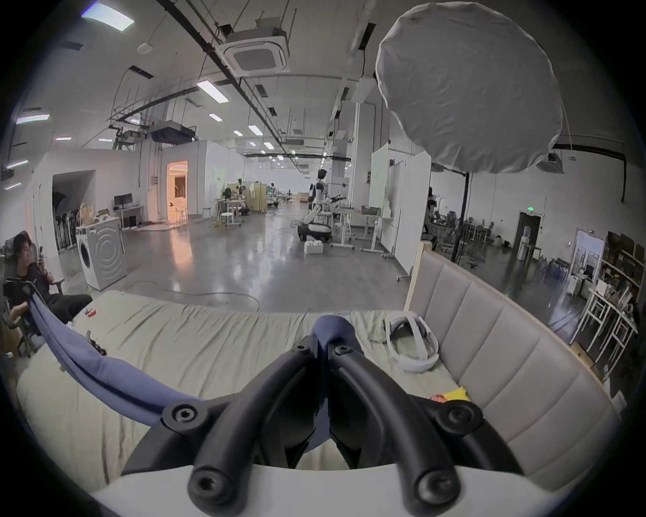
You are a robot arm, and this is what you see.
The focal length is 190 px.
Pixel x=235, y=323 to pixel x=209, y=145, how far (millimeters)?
Around 7133 millimeters
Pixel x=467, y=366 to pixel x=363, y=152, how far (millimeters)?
Around 5212 millimeters
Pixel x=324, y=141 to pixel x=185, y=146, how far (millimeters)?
Around 5147 millimeters
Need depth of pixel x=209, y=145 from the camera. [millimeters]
Around 5227 millimeters
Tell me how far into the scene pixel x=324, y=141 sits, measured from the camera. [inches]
Around 241.4 inches
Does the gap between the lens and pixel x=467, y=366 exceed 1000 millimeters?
No
